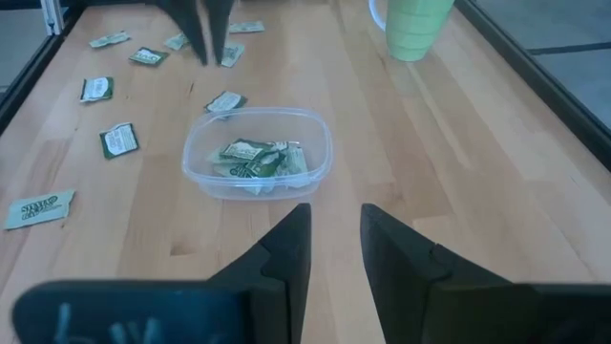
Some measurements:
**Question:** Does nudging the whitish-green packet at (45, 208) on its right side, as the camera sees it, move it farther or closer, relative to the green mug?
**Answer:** farther

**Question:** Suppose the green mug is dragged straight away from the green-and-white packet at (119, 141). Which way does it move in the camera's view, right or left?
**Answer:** right

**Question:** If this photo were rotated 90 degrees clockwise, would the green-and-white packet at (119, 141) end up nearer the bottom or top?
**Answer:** top

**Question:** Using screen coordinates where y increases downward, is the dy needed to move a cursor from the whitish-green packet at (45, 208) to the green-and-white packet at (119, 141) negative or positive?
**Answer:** negative

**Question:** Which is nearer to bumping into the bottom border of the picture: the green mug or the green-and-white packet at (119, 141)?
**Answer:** the green-and-white packet

